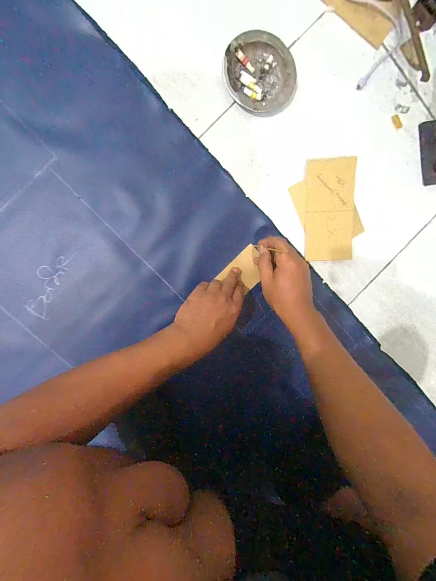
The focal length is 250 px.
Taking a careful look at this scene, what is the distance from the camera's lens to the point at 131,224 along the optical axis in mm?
422

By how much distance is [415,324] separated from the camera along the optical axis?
501 millimetres

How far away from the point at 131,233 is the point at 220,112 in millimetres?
250

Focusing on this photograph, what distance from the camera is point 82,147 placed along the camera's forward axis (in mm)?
401

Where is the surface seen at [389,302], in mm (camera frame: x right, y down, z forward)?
(335, 24, 489)

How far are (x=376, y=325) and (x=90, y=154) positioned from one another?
600 millimetres

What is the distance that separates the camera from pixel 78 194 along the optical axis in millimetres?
400

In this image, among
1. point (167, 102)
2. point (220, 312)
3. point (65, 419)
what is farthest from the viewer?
point (167, 102)

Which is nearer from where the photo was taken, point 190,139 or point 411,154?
point 190,139

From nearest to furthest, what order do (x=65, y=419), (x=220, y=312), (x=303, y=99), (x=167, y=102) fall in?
(x=65, y=419) < (x=220, y=312) < (x=167, y=102) < (x=303, y=99)

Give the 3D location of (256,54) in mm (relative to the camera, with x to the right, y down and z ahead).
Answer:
(61, -378, 401)

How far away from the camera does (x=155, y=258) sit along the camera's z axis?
0.427 m

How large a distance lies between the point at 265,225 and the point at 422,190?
311 mm

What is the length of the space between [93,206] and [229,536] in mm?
460

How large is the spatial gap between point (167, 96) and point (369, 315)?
1.721 ft

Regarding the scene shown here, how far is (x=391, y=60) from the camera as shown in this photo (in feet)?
1.426

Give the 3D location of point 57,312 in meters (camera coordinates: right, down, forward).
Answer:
(-0.269, 0.037, 0.418)

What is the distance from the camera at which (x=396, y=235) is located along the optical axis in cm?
48.0

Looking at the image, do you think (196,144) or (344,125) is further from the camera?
(344,125)

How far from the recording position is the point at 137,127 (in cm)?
41.0

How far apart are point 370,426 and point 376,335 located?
0.875 ft

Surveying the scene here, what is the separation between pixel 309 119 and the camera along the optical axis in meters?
0.457
